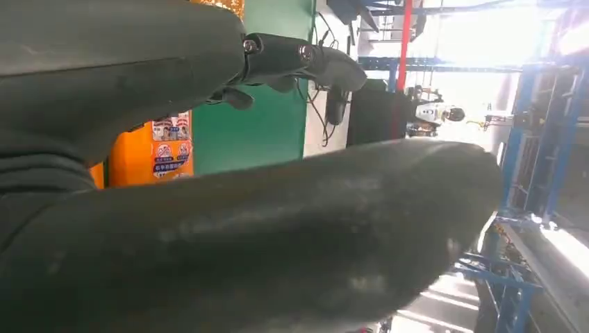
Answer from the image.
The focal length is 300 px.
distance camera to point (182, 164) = 29.7 cm
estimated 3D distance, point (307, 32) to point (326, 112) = 30.9 cm
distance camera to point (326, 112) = 101.2 cm
